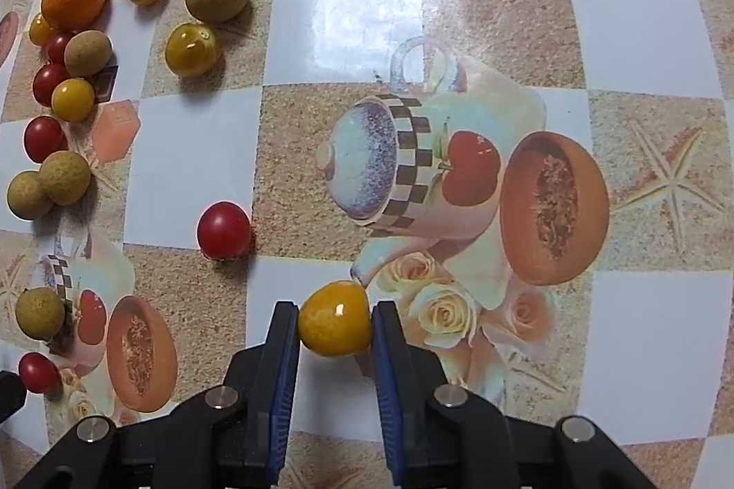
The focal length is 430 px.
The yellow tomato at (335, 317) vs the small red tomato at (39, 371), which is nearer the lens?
The yellow tomato.
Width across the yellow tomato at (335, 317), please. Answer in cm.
About 1.9 cm.
